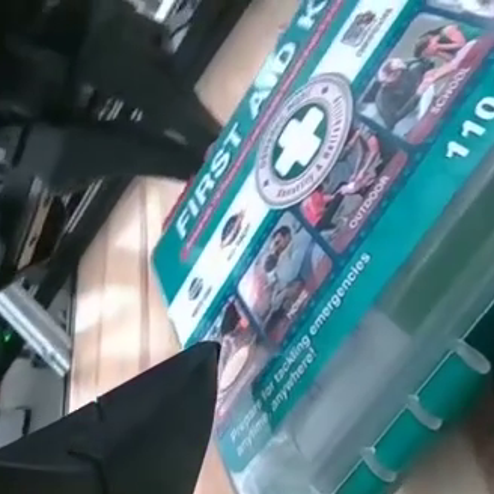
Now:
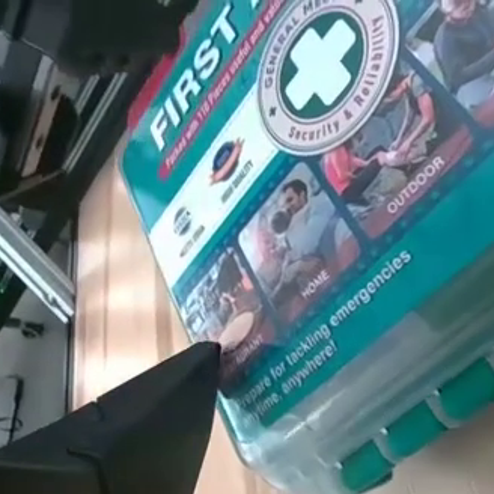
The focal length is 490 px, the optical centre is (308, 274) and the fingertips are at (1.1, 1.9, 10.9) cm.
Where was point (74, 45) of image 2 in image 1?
[62, 178]
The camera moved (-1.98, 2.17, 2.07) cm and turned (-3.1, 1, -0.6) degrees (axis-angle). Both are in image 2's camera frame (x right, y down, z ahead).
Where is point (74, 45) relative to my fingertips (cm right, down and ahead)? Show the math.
Match in image 1: (62, 178)
Lens distortion: small
Corrected for the turn = (62, 178) rotated by (3.1, -1, 0.6) degrees = (49, 146)
Shift in y = 146 - 45 = 101 px
Pixels from centre = 146 - 274 = -128 px
Depth = (focal length * move down - pixels from centre * move ahead) / shift = (490 * 2.17 - (-128) * 2.07) / 101 = (1063.3 - (-264.96)) / 101 = 1328.26 / 101 = 13.2 cm
Right of the camera = (x - centre x) * depth / focal length = (74 - 308) * 13.2 / 490 = -6.3 cm
Down from the camera = (y - centre y) * depth / focal length = (45 - 274) * 13.2 / 490 = -6.2 cm
From the fingertips = (right, down, depth) - fingertips = (-6.3, -6.2, 13.2) - (1.1, 1.9, 10.9) = (-7.4, -8.1, 2.3) cm
Would closing now pinch that exact spot? no
